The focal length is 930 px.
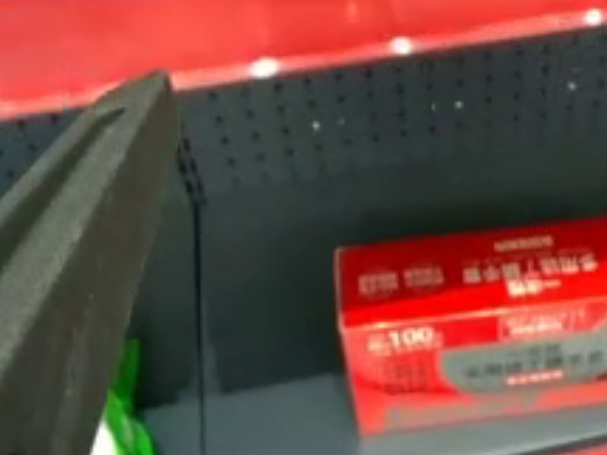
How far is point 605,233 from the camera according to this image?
582mm

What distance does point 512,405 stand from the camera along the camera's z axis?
63.1cm

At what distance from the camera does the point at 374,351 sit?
0.582 metres

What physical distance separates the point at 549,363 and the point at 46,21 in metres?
0.401

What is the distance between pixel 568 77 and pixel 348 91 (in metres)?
0.190

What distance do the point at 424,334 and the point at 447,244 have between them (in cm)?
6.3

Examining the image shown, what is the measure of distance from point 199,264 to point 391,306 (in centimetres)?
26.0

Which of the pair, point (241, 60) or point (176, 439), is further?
point (176, 439)

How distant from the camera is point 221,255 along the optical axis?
798 mm

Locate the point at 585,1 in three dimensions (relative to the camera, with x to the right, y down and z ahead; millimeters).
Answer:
(102, -81, 320)

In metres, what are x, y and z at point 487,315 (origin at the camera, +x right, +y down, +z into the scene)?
(0.112, 0.053, 0.560)

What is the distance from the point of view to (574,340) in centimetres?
58.0

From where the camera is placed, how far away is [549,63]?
759 mm

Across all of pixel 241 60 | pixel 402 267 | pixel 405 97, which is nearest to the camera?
pixel 241 60

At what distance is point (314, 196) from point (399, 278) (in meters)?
0.251

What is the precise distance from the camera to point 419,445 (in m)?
0.644

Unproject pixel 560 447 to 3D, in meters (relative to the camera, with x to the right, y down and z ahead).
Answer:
(0.174, 0.149, 0.623)

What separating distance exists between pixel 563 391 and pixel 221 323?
0.888ft

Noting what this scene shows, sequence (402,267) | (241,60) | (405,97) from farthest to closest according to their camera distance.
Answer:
(405,97) > (402,267) > (241,60)

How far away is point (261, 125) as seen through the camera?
0.795 m

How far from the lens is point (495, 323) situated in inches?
22.28

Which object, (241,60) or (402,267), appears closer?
(241,60)
